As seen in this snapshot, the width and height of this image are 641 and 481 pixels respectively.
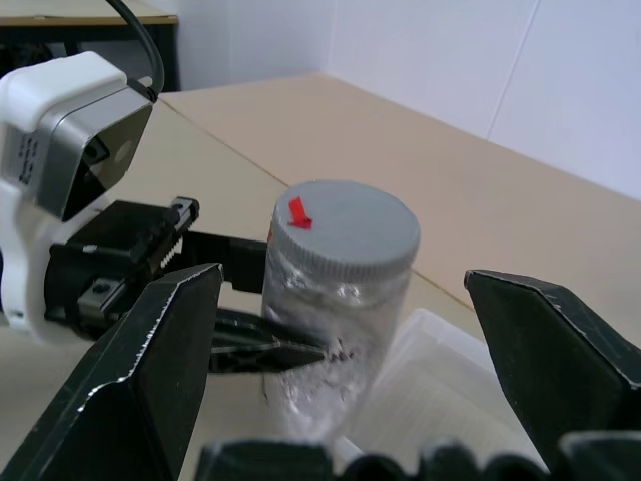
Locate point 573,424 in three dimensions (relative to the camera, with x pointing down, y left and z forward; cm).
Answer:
(3.2, -4.3, 6.6)

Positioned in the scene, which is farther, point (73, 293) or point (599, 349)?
point (73, 293)

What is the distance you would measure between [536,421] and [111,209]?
172 millimetres

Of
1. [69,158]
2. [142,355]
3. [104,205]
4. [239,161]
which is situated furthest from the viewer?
[239,161]

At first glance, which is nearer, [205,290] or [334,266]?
[205,290]

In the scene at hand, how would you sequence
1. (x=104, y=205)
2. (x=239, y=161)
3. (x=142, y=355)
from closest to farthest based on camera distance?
(x=142, y=355)
(x=104, y=205)
(x=239, y=161)

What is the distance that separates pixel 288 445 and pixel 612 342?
5.3 cm

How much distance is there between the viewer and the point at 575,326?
0.218ft

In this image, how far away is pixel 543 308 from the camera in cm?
7.3

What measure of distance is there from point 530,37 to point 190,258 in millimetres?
695

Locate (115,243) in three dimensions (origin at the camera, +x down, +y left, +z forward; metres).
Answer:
(0.002, 0.079, 0.154)

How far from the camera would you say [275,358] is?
0.14 m

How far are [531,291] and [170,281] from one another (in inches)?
2.80

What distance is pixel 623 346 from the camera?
0.06 meters

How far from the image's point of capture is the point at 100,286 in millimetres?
148

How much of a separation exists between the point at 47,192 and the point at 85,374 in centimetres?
9.8

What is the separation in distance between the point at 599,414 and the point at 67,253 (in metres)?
0.17

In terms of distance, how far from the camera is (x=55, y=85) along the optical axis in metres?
0.12

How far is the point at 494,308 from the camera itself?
90 millimetres

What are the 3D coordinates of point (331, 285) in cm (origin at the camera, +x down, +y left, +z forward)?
(1.6, -0.5, 13.0)

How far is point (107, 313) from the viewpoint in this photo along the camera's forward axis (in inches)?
5.56

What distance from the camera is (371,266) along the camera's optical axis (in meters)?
0.13

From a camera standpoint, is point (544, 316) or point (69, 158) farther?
point (69, 158)
